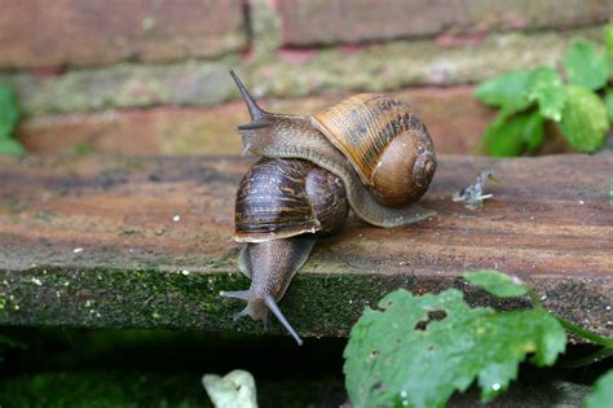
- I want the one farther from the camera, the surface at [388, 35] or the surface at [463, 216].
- The surface at [388, 35].
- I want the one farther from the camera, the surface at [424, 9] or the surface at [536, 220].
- The surface at [424, 9].
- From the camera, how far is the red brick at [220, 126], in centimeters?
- 49.4 cm.
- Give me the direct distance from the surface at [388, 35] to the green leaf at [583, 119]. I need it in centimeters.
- 7.8 cm.
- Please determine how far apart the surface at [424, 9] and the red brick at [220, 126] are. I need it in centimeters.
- 9.2 cm.
